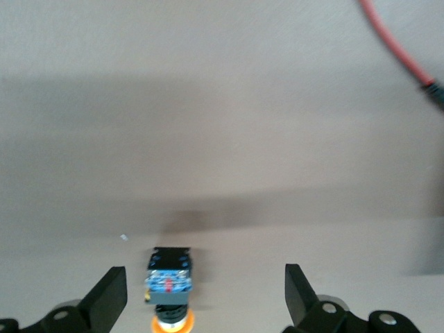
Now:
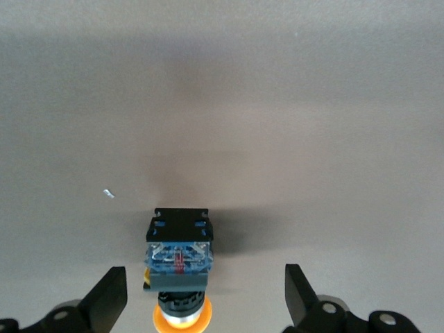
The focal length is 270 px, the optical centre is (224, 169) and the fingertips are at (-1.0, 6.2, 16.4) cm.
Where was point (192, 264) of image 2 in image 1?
[177, 285]
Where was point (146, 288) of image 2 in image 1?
[146, 302]
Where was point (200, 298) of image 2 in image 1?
[184, 310]
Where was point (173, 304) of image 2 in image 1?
[165, 313]
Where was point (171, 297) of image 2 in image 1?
[164, 309]
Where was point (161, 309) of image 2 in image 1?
[157, 318]
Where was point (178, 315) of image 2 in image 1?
[169, 321]
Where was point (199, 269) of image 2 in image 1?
[181, 289]
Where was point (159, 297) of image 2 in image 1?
[156, 309]
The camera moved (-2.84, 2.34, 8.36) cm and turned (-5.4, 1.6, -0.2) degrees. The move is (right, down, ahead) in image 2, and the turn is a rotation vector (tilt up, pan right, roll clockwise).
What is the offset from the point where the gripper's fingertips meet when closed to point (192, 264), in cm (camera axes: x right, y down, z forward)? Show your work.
In image 1: (177, 285)
Lens distortion: small
With the camera's turn undone = (177, 285) rotated by (5.4, -1.6, 0.2) degrees = (171, 256)
Parallax in x = 171 - 192 = -21 px
Pixels from centre = 171 - 224 = -53 px
Depth = (focal length · move right - pixels from centre · move ahead) / parallax = (270 · (-2.84) - (-53) · 8.36) / (-21) = (-766.8 - (-443.08)) / (-21) = -323.72 / (-21) = 15.4 cm
Right of the camera = (x - centre x) · depth / focal length = (192 - 224) · 15.4 / 270 = -1.8 cm
Down from the camera = (y - centre y) · depth / focal length = (264 - 169) · 15.4 / 270 = 5.4 cm
From the fingertips = (right, down, depth) - fingertips = (-1.8, 5.4, 15.4) - (-1.0, 6.2, 16.4) = (-0.8, -0.8, -1.0) cm
Between the fingers? yes
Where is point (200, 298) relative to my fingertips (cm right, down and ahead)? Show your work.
In image 1: (184, 310)
Lens distortion: small
With the camera's turn undone = (184, 310) rotated by (5.4, -1.6, 0.2) degrees = (178, 279)
Parallax in x = 178 - 200 = -22 px
Pixels from centre = 178 - 224 = -46 px
Depth = (focal length · move right - pixels from centre · move ahead) / parallax = (270 · (-2.84) - (-46) · 8.36) / (-22) = (-766.8 - (-384.56)) / (-22) = -382.24 / (-22) = 17.4 cm
Right of the camera = (x - centre x) · depth / focal length = (200 - 224) · 17.4 / 270 = -1.5 cm
Down from the camera = (y - centre y) · depth / focal length = (298 - 169) · 17.4 / 270 = 8.3 cm
From the fingertips = (right, down, depth) - fingertips = (-1.5, 8.3, 17.4) - (-1.0, 6.2, 16.4) = (-0.5, 2.1, 1.0) cm
Between the fingers? no
